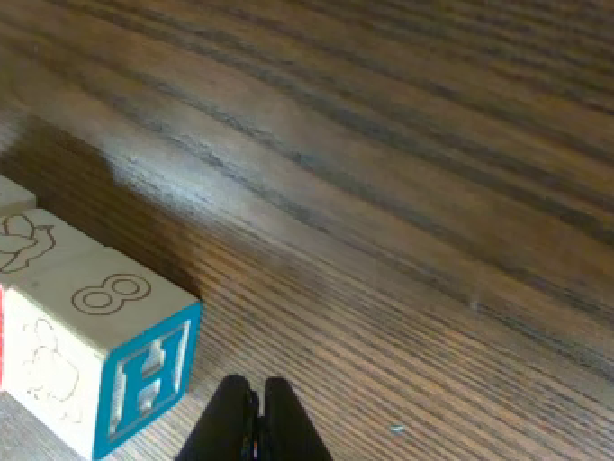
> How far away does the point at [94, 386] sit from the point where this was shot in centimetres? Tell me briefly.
11.4 cm or so.
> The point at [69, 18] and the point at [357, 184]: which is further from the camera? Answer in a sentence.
The more distant is the point at [69, 18].
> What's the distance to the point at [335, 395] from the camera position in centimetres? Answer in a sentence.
The depth is 12.3 cm.
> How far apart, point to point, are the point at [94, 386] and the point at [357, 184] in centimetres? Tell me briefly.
Looks like 6.5 cm.
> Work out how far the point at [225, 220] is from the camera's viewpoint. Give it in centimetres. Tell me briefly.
About 12.6 cm.
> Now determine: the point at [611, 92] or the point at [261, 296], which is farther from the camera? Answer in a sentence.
That's the point at [261, 296].
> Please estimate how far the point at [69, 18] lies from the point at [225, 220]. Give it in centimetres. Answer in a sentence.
I get 6.4 cm.
